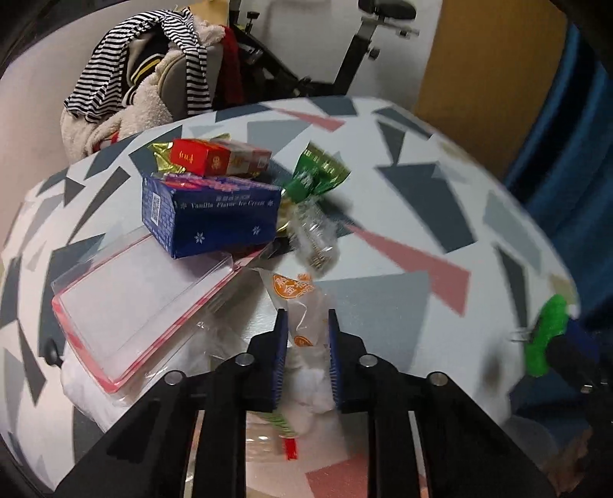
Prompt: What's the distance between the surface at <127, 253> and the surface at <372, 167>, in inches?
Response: 10.8 inches

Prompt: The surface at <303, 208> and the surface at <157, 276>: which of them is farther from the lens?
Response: the surface at <303, 208>

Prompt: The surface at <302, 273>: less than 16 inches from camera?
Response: yes

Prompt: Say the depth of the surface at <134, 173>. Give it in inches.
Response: 10.2 inches

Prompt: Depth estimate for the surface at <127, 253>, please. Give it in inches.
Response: 5.2 inches

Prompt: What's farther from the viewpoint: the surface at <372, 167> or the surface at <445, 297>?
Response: the surface at <372, 167>

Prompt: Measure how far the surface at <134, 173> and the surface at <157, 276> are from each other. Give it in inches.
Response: 9.6 inches

